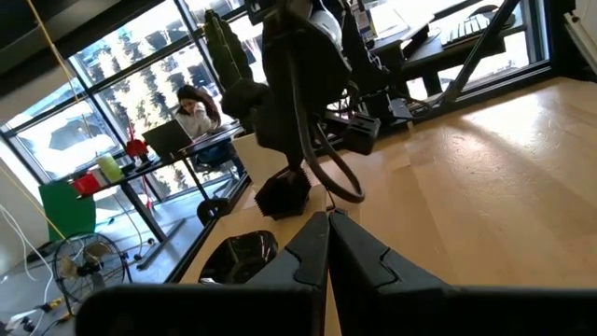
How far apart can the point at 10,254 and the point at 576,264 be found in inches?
196.87

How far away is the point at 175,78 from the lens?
3424 mm

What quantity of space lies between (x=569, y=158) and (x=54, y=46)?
4225 millimetres

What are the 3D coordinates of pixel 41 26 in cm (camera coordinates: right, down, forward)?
(-261.0, -145.1, 300.4)

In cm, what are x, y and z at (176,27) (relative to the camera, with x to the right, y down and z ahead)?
(-134.0, -154.4, 322.2)

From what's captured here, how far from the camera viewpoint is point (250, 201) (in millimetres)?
664

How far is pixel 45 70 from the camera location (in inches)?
130.11

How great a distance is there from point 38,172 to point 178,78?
92.99 inches

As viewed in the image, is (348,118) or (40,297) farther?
(40,297)

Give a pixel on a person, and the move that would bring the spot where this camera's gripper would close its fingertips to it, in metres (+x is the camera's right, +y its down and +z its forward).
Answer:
(191,106), offset (-0.988, -0.592, 2.578)

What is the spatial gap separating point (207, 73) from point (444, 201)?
3412 mm

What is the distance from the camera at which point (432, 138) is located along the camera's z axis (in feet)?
1.92

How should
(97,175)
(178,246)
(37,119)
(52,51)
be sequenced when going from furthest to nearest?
(37,119) → (52,51) → (178,246) → (97,175)

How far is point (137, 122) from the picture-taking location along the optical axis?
366.2cm

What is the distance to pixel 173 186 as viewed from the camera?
372.2 cm

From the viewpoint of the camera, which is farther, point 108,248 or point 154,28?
point 154,28

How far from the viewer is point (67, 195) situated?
330.6cm

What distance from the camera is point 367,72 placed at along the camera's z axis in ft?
2.04
